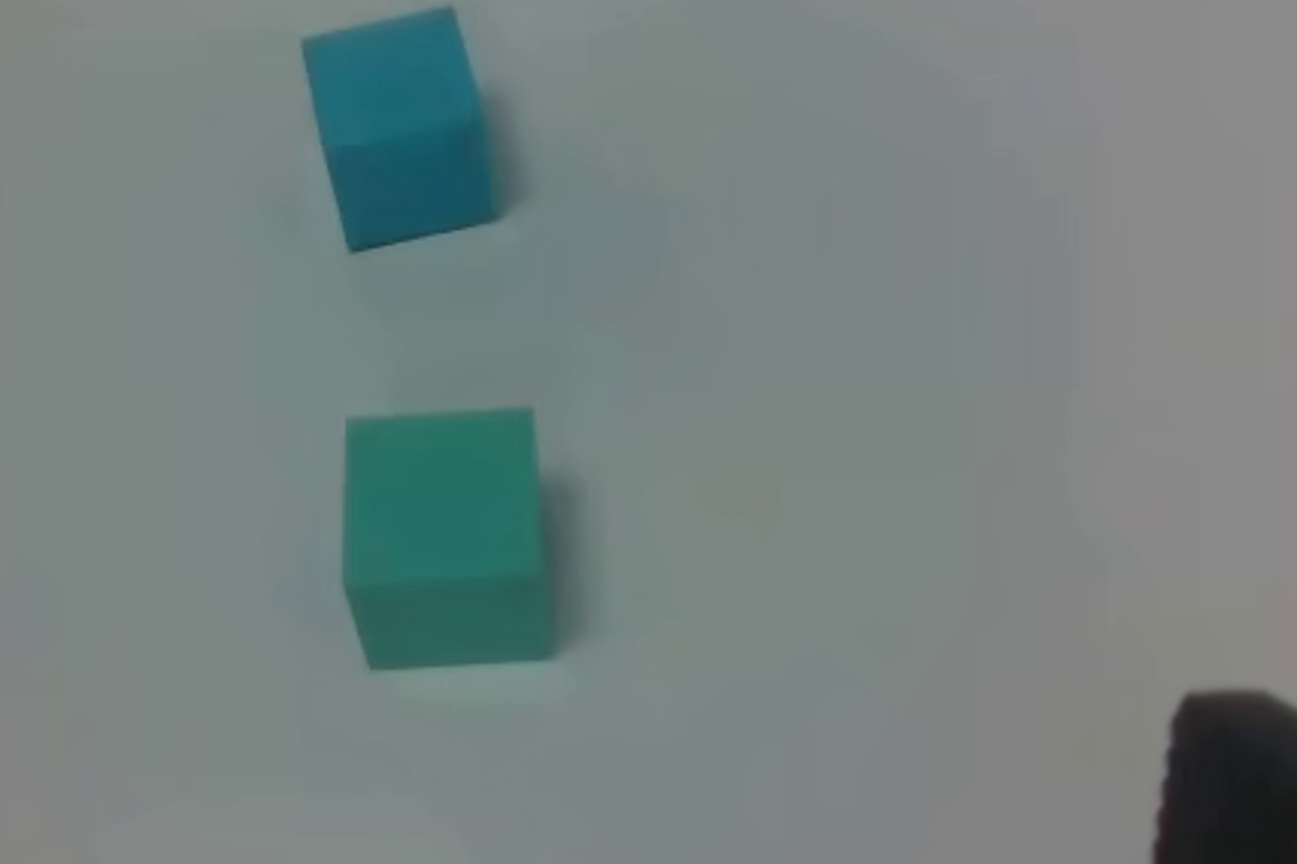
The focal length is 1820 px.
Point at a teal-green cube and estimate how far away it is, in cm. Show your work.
Location: (453, 538)
Edge pixels: (437, 413), (455, 664)
Apparent size = √((455 − 437)² + (664 − 413)²) = 252 px
Actual size ≈ 5.4 cm
Distance from the camera = focal length × actual size ÷ apparent size = 1820 × 5.4 ÷ 252 = 39.0 cm
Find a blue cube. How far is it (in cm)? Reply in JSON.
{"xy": [395, 122], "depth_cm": 44.1}
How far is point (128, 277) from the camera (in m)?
0.48
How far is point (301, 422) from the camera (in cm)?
44.5
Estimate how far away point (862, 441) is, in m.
0.42
